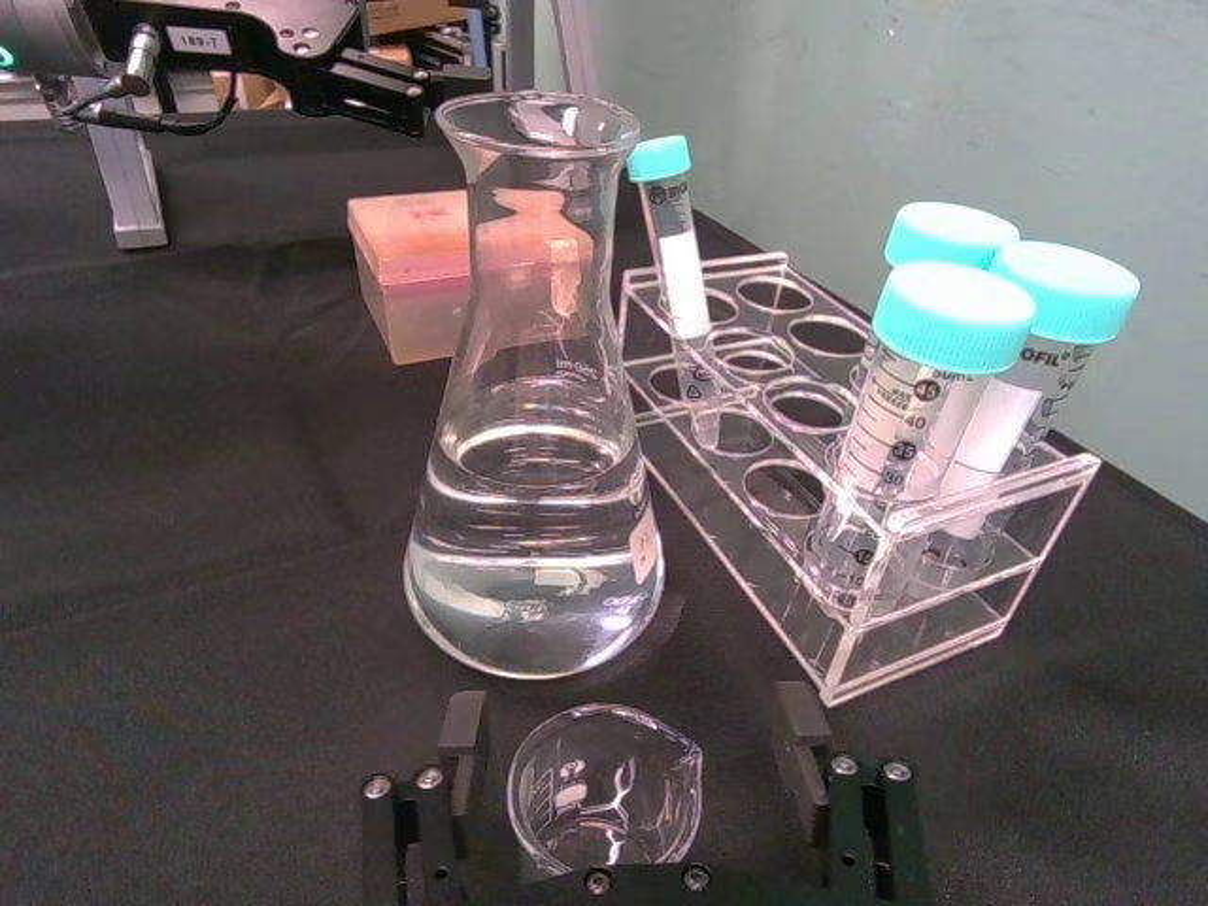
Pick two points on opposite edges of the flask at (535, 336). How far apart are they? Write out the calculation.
Actual size ≈ 16.0 cm
Opposite edges: (535, 91), (535, 680)
Size in the image = 680 - 91 = 589 px
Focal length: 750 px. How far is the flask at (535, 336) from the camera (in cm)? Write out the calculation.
Distance from the camera = focal length × actual size / size in the image = 750 × 16.0 / 589 = 20.4 cm
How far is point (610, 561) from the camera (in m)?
0.210
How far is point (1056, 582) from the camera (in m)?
0.276
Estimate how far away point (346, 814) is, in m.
0.190
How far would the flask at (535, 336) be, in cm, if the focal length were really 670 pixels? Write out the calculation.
Distance from the camera = focal length × actual size / size in the image = 670 × 16.0 / 589 = 18.2 cm
